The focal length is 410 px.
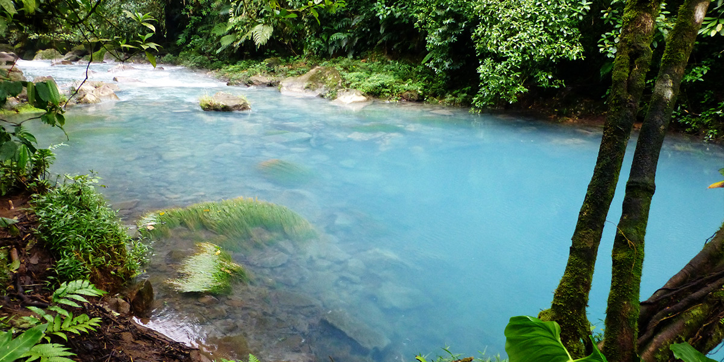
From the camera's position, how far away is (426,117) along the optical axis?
1001 centimetres

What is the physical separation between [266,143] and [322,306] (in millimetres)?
4919

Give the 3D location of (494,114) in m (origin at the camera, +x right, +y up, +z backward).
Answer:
(3.34, 1.67, -10.35)

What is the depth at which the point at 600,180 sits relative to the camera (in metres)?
1.50

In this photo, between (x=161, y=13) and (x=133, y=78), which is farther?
(x=161, y=13)

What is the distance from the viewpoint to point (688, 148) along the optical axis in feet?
24.7

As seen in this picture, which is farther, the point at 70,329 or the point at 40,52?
the point at 40,52

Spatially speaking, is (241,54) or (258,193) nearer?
(258,193)

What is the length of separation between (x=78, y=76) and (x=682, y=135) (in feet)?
56.6

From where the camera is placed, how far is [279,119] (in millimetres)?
9562

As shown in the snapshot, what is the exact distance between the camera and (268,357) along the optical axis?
8.61 ft

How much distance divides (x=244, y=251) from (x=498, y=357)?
7.85 ft

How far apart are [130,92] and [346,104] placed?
254 inches

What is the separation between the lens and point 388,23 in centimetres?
1361

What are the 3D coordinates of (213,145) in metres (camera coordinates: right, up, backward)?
(-2.65, 0.64, -7.33)

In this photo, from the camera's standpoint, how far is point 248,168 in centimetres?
625

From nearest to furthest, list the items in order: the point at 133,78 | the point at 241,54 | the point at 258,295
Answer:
the point at 258,295
the point at 133,78
the point at 241,54

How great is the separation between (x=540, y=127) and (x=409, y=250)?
21.2ft

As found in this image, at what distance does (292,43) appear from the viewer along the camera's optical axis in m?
16.8

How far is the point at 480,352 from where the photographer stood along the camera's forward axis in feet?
9.31

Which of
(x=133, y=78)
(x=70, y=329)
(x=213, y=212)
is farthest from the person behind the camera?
(x=133, y=78)

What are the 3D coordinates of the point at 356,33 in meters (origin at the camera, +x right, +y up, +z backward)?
(-0.18, 5.26, -14.63)

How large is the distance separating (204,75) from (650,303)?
17437 mm
